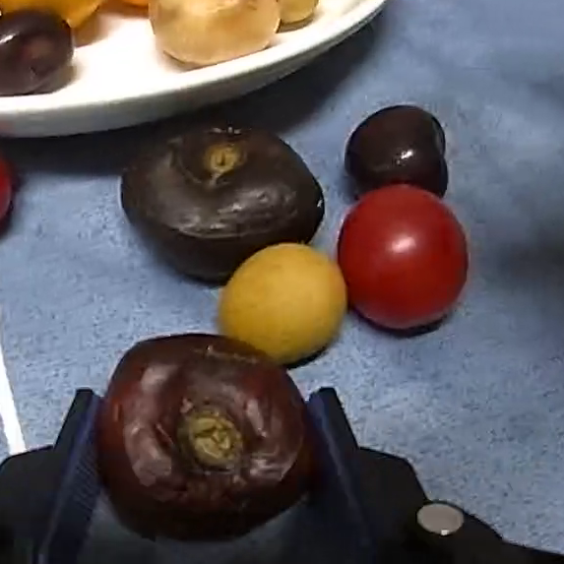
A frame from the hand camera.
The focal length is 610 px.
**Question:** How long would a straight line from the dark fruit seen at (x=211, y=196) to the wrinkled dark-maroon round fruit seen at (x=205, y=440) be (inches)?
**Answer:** Roughly 2.3 in

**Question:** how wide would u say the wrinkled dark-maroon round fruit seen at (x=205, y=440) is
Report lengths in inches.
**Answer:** Roughly 1.5 in

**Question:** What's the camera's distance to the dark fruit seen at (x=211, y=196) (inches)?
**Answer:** Roughly 5.4 in

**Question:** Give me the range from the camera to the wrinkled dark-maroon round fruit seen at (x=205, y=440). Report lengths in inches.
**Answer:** Roughly 4.1 in

